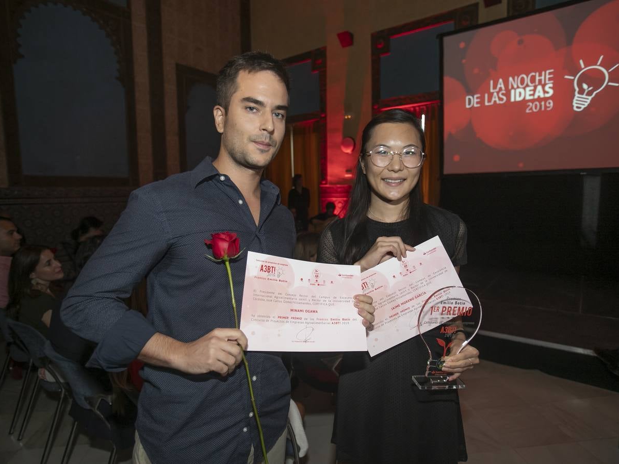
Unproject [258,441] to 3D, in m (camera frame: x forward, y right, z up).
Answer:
(1.08, -0.15, -0.63)

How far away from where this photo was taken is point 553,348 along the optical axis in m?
2.99

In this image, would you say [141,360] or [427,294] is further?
[427,294]

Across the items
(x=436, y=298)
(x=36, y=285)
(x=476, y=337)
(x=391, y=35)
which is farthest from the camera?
(x=391, y=35)

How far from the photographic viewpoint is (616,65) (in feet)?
14.0

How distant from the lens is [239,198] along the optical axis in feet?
3.56

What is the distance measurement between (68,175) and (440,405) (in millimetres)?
6886

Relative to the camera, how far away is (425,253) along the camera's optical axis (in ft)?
3.56

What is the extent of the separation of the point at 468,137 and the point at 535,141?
2.95 feet

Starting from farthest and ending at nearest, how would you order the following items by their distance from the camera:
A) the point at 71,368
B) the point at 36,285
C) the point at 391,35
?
the point at 391,35
the point at 36,285
the point at 71,368

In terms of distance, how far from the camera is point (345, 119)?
802cm

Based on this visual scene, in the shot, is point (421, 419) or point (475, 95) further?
point (475, 95)

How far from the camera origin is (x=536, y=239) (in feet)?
18.1

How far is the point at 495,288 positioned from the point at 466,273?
993 millimetres

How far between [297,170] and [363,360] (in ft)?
27.8

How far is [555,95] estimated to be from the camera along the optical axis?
4686 millimetres

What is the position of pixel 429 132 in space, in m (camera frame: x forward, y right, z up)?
(7.19, 2.42, 2.01)

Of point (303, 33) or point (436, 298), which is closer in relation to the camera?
point (436, 298)

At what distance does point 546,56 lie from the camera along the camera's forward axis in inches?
184

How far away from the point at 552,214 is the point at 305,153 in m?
5.59

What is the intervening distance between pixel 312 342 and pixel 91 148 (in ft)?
22.5

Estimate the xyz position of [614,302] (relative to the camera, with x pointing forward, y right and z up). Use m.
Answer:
(3.94, 3.37, -0.78)

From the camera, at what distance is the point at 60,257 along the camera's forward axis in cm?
595
